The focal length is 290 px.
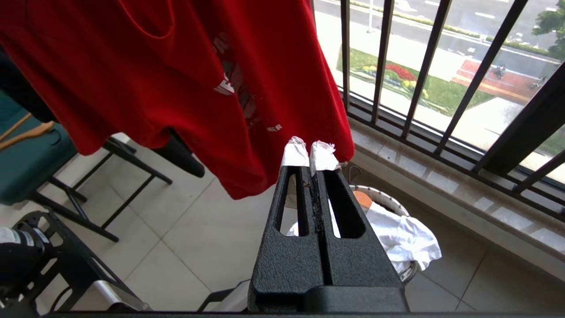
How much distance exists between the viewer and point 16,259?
0.408 metres

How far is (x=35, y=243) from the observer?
0.432 meters

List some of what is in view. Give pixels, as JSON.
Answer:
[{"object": "basket", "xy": [388, 199]}, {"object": "black-legged green chair", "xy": [27, 164]}]
